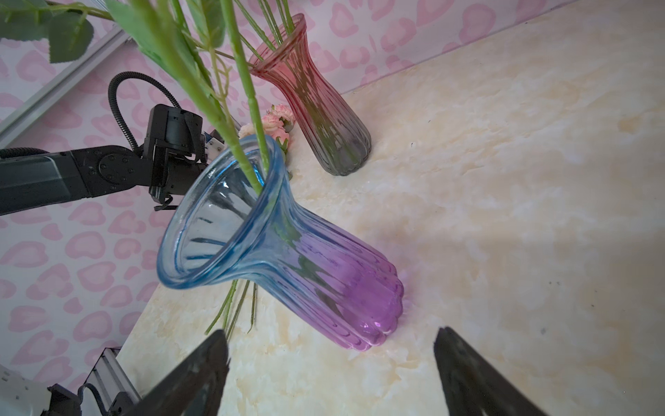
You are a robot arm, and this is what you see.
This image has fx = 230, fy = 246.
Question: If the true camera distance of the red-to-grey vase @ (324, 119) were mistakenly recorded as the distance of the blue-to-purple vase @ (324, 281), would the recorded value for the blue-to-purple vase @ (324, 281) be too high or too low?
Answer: Too high.

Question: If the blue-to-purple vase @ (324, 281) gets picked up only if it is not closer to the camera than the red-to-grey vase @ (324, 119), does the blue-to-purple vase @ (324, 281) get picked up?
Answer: No.

